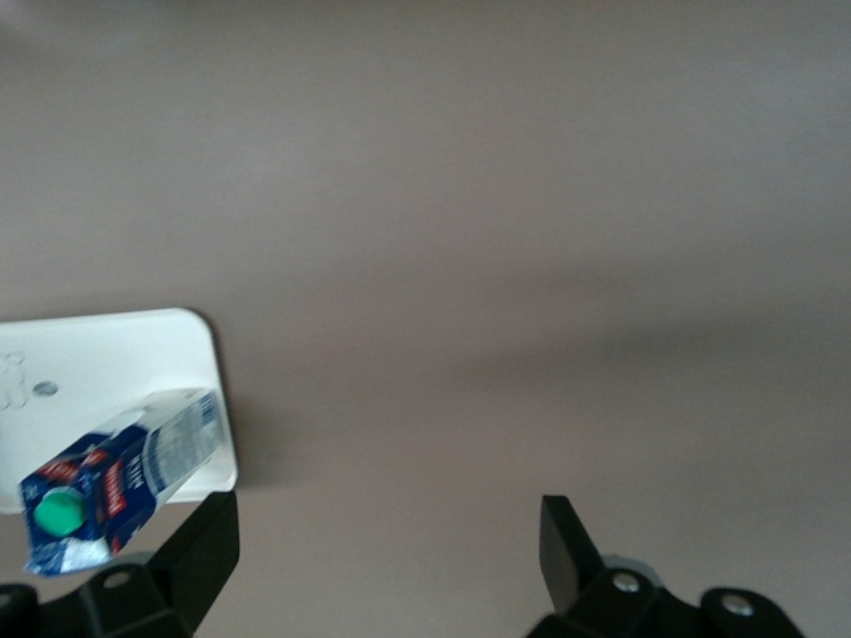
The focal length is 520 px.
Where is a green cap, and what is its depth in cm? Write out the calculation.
Pixel: (60, 512)
Edges: (44, 496), (77, 529)
Size in the image = √((77 - 44)² + (529 - 496)²) = 47 px
True size ≈ 3.3 cm
Depth = focal length × true size / size in the image = 520 × 3.3 / 47 = 36.5 cm
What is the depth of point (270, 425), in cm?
56.9
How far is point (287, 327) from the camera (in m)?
0.542
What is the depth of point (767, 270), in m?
0.506
